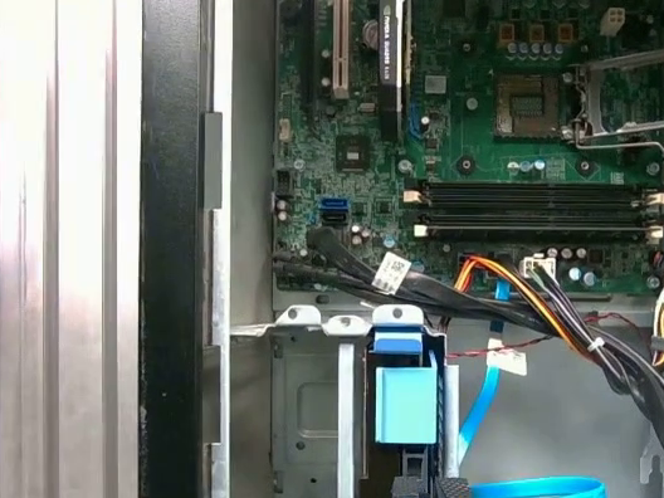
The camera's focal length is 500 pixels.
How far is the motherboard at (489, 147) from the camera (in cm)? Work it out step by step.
True span ≈ 24.3 cm
Opposite edges: (276, 147), (663, 147)
Span in the image = 663 - 276 = 387 px
Distance from the camera = focal length × true span / span in the image = 500 × 24.3 / 387 = 31.4 cm
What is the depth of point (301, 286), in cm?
30.8
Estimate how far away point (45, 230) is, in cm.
33.3
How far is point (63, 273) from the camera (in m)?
0.333
